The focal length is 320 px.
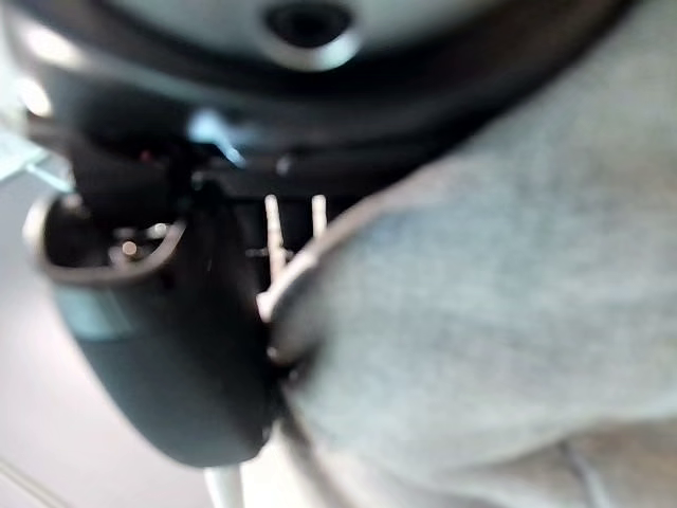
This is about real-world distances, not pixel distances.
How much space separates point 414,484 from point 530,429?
0.096 ft

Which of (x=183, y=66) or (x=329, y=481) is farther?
(x=329, y=481)

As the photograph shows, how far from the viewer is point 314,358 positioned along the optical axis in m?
0.072

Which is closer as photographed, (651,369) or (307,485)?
(651,369)

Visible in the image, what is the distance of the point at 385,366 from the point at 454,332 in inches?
0.60

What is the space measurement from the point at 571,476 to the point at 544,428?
1.8 centimetres

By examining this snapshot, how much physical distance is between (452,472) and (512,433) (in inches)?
0.67

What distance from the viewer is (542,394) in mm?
62

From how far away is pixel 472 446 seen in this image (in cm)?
6.8

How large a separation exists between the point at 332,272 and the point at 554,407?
5.2cm

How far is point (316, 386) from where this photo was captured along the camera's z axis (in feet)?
0.237

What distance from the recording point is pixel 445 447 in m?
0.069

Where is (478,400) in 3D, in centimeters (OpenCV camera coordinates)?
(2.8, 2.6, 6.2)

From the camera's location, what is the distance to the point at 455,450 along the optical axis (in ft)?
0.227

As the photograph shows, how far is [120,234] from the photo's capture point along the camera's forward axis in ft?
0.198

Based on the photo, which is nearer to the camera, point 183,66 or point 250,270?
point 183,66

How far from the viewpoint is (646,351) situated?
60mm

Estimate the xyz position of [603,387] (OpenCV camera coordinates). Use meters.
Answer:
(0.052, 0.024, 0.062)

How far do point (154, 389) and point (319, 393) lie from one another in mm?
34

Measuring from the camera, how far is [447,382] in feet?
0.203

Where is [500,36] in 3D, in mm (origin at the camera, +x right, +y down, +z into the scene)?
(23, -32, 45)
